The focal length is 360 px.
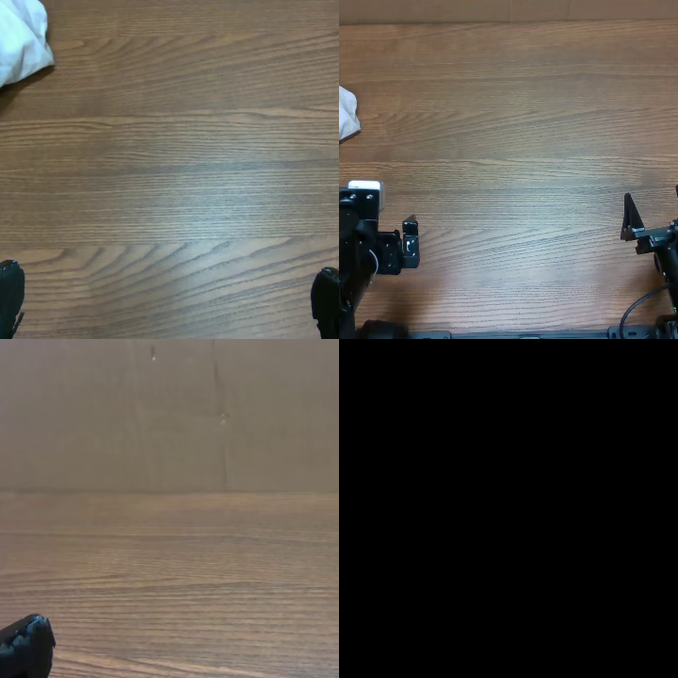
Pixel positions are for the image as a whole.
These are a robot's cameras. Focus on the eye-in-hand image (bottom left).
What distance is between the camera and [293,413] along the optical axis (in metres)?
0.537

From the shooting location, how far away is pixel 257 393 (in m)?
0.541

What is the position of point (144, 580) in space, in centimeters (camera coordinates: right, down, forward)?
(-2.8, 8.5, 43.5)

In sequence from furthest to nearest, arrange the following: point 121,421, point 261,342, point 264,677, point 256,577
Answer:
point 121,421 > point 261,342 > point 256,577 > point 264,677

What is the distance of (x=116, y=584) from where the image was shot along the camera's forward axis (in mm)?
437

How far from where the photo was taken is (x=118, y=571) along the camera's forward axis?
461mm

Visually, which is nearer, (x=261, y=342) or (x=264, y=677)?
(x=264, y=677)

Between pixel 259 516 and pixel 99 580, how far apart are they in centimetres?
25.0

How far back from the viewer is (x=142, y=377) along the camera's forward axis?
58.8 centimetres

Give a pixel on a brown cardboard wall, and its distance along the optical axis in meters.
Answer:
[221, 397], 0.563 meters

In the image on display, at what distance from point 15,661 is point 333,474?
573 millimetres

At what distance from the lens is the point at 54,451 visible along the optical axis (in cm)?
70.8

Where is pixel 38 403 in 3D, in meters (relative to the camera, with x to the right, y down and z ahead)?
(-0.232, -0.189, 0.670)

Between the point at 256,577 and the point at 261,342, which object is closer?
the point at 256,577

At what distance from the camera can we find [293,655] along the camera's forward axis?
30.0 cm

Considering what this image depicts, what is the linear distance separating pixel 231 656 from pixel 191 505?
32.5 cm

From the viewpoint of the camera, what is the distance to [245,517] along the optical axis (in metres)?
0.539

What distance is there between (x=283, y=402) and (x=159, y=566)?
31.5cm
